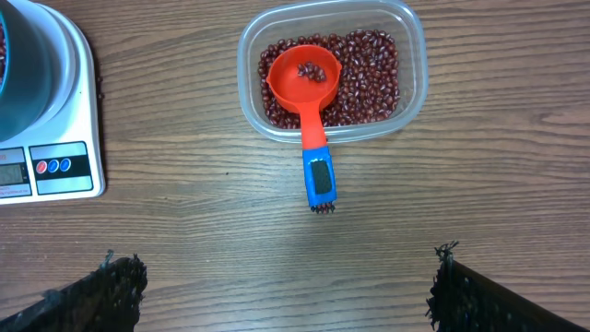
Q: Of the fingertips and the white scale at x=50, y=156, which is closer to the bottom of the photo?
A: The fingertips
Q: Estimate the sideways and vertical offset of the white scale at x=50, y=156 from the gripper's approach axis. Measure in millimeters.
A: Left by 269 mm; down by 57 mm
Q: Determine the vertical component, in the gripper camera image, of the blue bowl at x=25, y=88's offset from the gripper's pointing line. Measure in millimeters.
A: Up by 23 mm
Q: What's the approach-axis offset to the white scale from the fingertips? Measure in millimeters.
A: Approx. 228 mm
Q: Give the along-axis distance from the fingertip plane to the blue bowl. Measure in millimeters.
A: Approx. 195 mm
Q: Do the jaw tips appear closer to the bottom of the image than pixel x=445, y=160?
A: Yes
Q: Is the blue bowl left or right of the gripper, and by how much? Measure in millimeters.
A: Left by 239 mm
